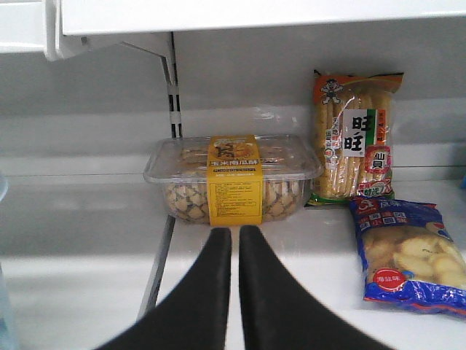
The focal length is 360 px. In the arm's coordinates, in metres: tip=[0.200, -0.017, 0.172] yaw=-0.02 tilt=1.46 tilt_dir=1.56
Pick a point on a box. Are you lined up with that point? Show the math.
Box: pixel (182, 153)
Spot straight below the gripper: (233, 253)
Error right in the image ~ -0.079 m
Error up in the image ~ 0.390 m
Image right, in the arm's axes = (cos(yaw), sin(yaw)) = (cos(-0.02), sin(-0.02)) = (1.000, -0.020)
Image up, in the arm's axes = (-sin(yaw), cos(yaw)) = (0.020, 1.000)
Move = error right * image right + error up * image up = -0.079 * (1.000, -0.020) + 0.390 * (0.020, 1.000) = (-0.071, 0.392) m
Target = tip + move = (0.200, -0.017) + (-0.071, 0.392) = (0.129, 0.375) m
Length of the move = sqrt((-0.071)**2 + 0.392**2) = 0.398 m
Lined up (within 0.02 m)? 0.398 >= 0.02, so no
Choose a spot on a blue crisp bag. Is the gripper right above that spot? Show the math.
Blue crisp bag: pixel (413, 262)
Spot straight below the gripper: (233, 253)
Error right in the image ~ 0.184 m
Error up in the image ~ 0.195 m (as if seen from straight overhead; perspective puts the point's pixel below the landing spot)
Image right, in the arm's axes = (cos(yaw), sin(yaw)) = (cos(-0.02), sin(-0.02)) = (1.000, -0.020)
Image up, in the arm's axes = (-sin(yaw), cos(yaw)) = (0.020, 1.000)
Move = error right * image right + error up * image up = 0.184 * (1.000, -0.020) + 0.195 * (0.020, 1.000) = (0.188, 0.191) m
Target = tip + move = (0.200, -0.017) + (0.188, 0.191) = (0.388, 0.174) m
Length of the move = sqrt(0.188**2 + 0.191**2) = 0.268 m
Lined up (within 0.02 m)? 0.268 >= 0.02, so no
